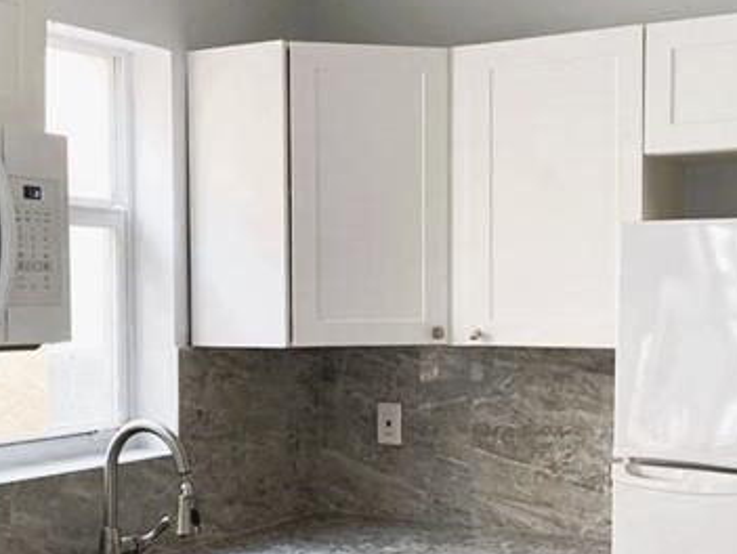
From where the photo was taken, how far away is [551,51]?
3007 millimetres

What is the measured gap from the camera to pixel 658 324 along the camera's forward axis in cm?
244

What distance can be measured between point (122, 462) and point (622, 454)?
1.18 metres

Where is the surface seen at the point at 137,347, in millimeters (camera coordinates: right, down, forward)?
(-588, 181, 3141)

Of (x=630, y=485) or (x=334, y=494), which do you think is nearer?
(x=630, y=485)

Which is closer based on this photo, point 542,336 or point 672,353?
point 672,353

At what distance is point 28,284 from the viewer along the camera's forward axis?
86.1 inches

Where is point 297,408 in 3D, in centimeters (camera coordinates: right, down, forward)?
(-20, 38, 352)

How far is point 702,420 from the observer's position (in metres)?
2.38

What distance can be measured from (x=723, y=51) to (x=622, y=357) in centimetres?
80

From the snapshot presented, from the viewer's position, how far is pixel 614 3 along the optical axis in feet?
10.9

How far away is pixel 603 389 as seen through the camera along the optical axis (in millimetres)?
3205

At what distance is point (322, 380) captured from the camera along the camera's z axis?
3.61 meters

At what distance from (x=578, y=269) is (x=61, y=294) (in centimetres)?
127

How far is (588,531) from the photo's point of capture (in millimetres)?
3198

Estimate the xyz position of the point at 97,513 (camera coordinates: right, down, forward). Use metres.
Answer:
(-0.62, 0.54, 2.81)

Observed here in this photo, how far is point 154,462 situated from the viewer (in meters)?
2.99

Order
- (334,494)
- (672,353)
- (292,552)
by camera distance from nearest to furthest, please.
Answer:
(672,353)
(292,552)
(334,494)

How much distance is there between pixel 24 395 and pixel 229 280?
1.91 ft

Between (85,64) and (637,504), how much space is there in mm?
1675

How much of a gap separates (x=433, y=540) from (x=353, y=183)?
94 centimetres

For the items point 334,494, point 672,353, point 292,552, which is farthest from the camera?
point 334,494
